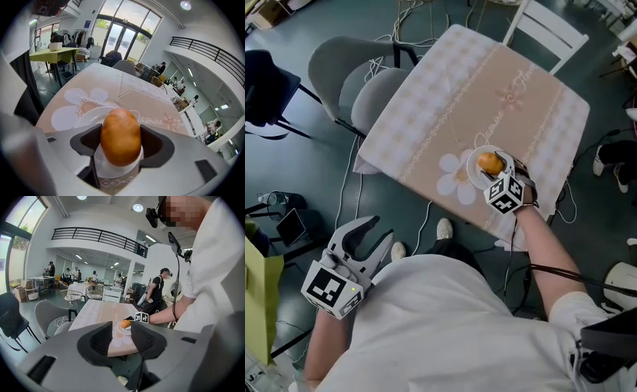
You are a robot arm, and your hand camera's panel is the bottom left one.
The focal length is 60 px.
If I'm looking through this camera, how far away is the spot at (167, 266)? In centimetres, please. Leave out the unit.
216.4

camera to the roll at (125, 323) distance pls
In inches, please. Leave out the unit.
16.9

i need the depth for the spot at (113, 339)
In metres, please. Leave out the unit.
0.336

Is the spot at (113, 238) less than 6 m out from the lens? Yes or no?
Yes

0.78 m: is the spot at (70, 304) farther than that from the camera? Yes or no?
Yes

